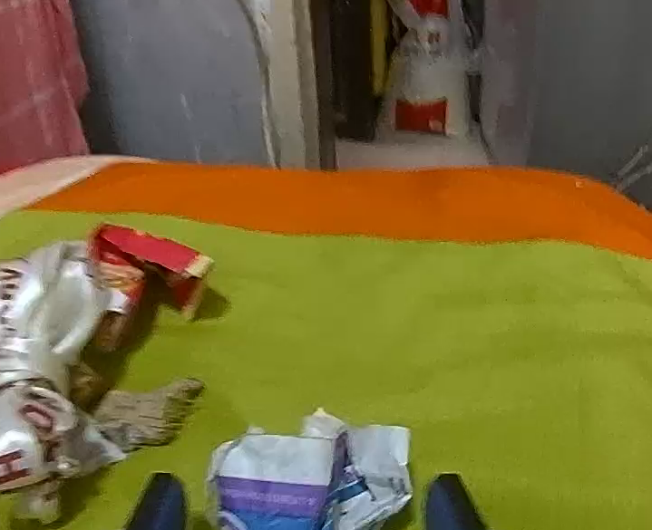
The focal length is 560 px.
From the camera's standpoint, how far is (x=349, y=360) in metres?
0.168

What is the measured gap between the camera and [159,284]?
203 millimetres

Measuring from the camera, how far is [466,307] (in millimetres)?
179

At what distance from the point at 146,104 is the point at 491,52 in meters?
0.895

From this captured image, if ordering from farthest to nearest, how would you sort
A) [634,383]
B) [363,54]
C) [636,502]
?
[363,54] → [634,383] → [636,502]

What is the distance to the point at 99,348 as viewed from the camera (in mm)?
174

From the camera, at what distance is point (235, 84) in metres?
0.639

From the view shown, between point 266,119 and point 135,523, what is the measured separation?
2.022 feet

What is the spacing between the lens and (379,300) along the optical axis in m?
0.189

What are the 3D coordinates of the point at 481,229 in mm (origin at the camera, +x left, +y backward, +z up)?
(-61, -216, 15)

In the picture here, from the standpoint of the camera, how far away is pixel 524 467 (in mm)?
123

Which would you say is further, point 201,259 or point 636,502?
point 201,259

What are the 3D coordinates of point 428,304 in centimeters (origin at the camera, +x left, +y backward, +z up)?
(-3.4, -18.3, -1.3)

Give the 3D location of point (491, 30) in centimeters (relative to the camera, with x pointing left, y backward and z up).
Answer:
(-39.6, -122.2, 57.4)

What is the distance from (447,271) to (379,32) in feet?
4.603

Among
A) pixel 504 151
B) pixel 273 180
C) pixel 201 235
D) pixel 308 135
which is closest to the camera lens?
pixel 201 235

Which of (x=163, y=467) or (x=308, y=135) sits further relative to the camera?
(x=308, y=135)

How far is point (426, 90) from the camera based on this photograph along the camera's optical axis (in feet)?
4.764

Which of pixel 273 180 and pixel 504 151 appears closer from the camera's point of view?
pixel 273 180

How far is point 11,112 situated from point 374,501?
0.514 meters

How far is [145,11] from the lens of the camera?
590mm

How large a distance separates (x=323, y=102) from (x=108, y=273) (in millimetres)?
593

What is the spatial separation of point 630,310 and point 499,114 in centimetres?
113.0
